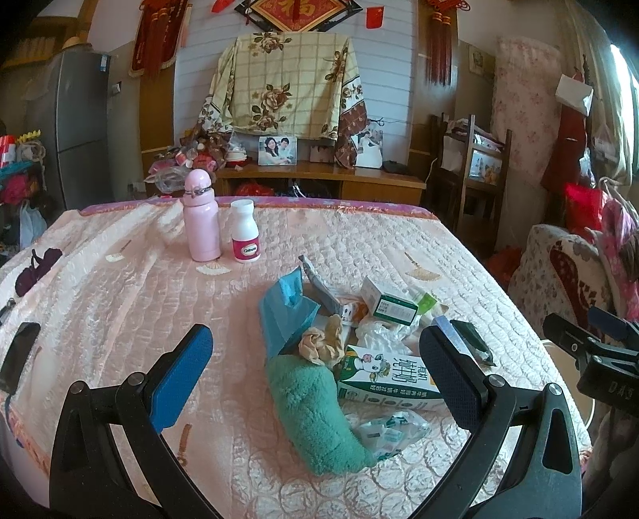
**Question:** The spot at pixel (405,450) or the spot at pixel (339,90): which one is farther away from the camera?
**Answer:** the spot at pixel (339,90)

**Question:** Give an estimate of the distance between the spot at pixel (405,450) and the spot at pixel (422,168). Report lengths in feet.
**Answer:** 6 ft

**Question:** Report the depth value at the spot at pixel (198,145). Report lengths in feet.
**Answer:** 4 ft

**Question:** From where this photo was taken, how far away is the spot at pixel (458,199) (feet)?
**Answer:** 4 ft

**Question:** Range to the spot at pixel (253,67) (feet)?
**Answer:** 4 ft

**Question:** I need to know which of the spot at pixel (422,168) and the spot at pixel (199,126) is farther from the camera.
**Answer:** the spot at pixel (422,168)

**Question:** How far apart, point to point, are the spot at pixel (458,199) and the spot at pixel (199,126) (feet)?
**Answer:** 5 ft

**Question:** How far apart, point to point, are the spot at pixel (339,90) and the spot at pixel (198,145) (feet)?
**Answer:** 3 ft

